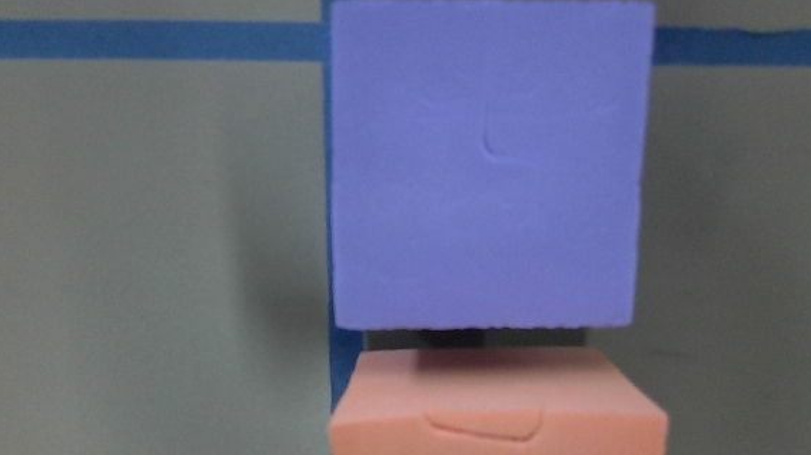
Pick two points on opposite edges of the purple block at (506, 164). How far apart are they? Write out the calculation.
Actual size ≈ 5.9 cm
Edges: (334, 163), (641, 166)
Size in pixels = √((641 − 334)² + (166 − 163)²) = 307 px
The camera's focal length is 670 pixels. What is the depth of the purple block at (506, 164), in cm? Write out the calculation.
Distance = focal length × actual size ÷ size in pixels = 670 × 5.9 ÷ 307 = 12.9 cm
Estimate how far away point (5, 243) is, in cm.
18.8
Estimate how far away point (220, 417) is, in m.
0.20
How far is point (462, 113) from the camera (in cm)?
12.6
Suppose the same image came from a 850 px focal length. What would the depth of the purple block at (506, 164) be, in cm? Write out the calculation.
Distance = focal length × actual size ÷ size in pixels = 850 × 5.9 ÷ 307 = 16.3 cm
